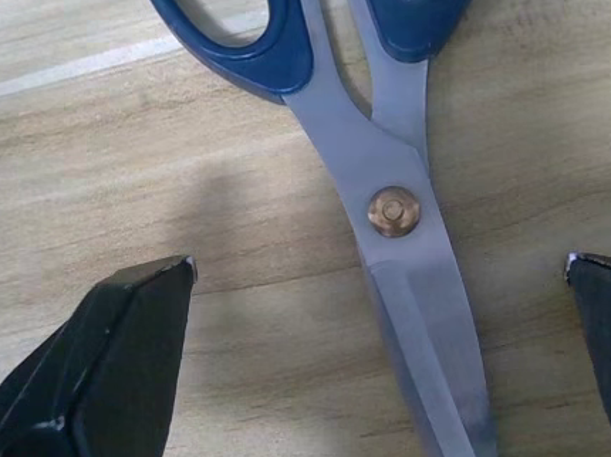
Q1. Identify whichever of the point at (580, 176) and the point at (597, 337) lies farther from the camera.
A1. the point at (580, 176)

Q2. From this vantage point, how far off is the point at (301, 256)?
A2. 12.3 cm

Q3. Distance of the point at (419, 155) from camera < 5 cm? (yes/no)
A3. no

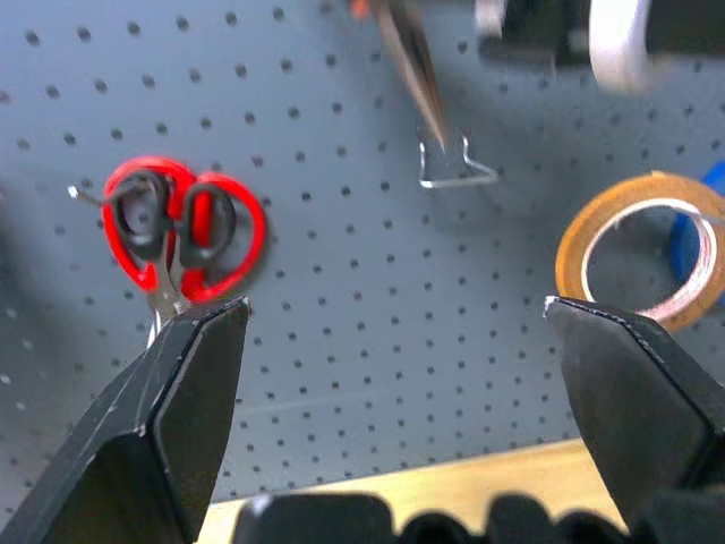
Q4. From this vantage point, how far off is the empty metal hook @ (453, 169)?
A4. 27.5 cm

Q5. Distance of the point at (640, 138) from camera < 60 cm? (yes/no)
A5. yes

